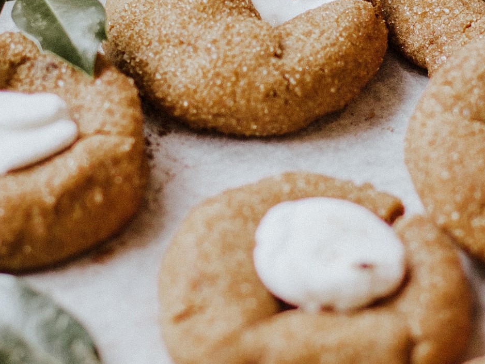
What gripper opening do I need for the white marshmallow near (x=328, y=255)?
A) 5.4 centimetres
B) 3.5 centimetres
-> B
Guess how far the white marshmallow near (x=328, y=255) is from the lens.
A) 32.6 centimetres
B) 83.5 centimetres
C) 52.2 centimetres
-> A
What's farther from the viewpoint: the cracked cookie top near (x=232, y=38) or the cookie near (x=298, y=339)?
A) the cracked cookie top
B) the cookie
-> A
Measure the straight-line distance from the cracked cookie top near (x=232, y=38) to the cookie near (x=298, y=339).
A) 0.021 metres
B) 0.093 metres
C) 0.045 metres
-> B
